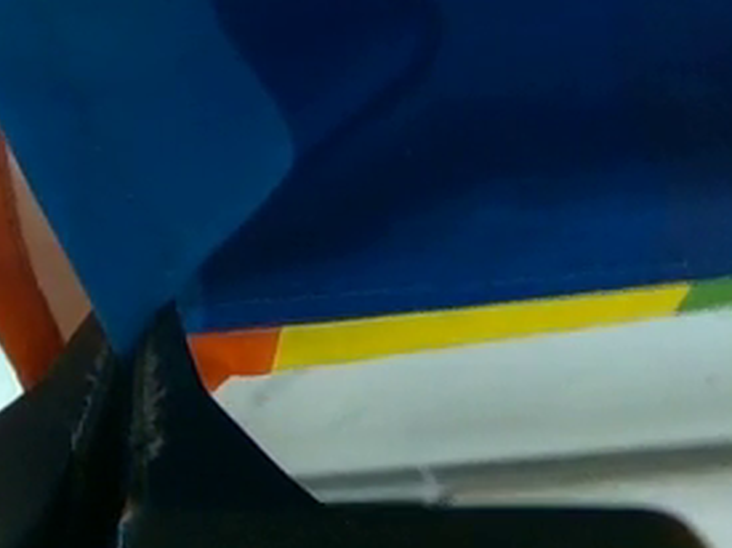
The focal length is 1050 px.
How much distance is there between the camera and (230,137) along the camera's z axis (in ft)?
0.596

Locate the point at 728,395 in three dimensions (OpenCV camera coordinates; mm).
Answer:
(113, 37, 353)

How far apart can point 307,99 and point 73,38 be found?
4.4 centimetres

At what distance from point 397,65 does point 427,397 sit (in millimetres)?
150

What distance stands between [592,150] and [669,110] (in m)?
0.016

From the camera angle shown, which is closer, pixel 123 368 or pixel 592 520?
pixel 592 520

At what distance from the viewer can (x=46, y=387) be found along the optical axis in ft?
0.329

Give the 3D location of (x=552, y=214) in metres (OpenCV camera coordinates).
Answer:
(0.038, -0.013, 0.222)

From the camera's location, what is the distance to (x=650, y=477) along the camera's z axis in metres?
0.384

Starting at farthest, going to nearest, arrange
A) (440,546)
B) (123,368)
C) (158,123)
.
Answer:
(158,123) → (123,368) → (440,546)

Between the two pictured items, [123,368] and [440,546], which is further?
[123,368]

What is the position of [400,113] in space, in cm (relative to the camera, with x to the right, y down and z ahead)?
(0.6, -3.0, 19.2)

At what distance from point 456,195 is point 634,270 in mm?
56

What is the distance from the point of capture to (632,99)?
0.204m

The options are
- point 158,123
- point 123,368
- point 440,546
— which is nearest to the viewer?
point 440,546

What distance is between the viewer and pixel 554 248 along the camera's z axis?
23.1 cm

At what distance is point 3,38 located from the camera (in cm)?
16.2

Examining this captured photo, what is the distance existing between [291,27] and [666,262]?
113 mm

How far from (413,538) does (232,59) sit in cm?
15.1

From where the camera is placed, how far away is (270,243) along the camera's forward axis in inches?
8.00

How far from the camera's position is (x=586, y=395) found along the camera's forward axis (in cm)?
33.4

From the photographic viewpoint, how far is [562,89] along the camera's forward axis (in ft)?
0.653
